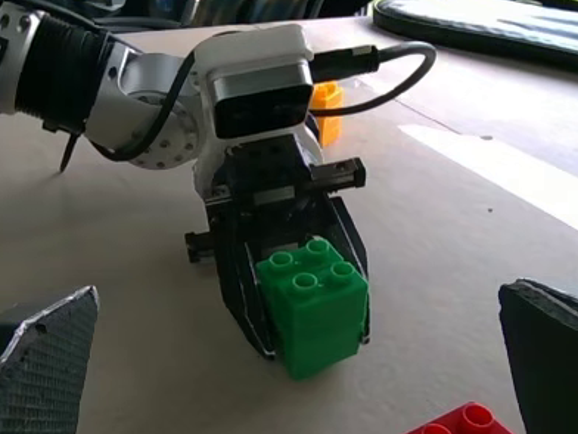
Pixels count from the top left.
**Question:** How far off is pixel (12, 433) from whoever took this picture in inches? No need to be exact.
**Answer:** Approx. 3 in

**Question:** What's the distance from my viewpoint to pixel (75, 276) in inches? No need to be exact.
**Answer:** Approx. 11 in

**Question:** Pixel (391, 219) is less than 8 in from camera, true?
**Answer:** No

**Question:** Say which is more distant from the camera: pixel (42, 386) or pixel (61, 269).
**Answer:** Pixel (61, 269)

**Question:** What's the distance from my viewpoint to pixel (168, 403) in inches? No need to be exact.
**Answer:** Approx. 9 in

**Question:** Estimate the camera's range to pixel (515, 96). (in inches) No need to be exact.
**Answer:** Approx. 22 in

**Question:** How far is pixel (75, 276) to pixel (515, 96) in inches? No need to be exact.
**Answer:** Approx. 18 in

